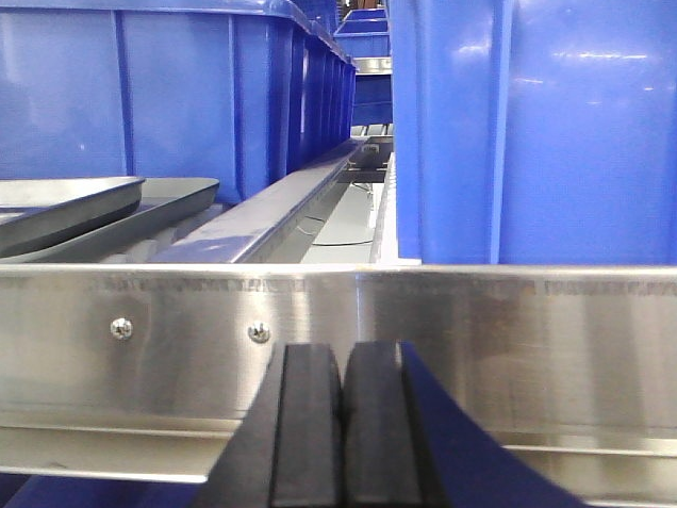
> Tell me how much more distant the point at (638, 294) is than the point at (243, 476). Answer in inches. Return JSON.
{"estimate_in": 4.9}
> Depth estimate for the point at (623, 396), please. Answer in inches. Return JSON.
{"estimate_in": 8.0}
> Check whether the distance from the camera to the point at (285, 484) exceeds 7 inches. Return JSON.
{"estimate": false}
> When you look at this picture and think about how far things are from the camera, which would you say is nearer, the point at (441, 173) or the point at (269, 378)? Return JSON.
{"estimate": "point at (269, 378)"}
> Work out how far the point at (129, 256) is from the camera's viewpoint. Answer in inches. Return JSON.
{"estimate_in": 12.2}
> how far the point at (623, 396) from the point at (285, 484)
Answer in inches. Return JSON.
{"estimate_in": 6.9}
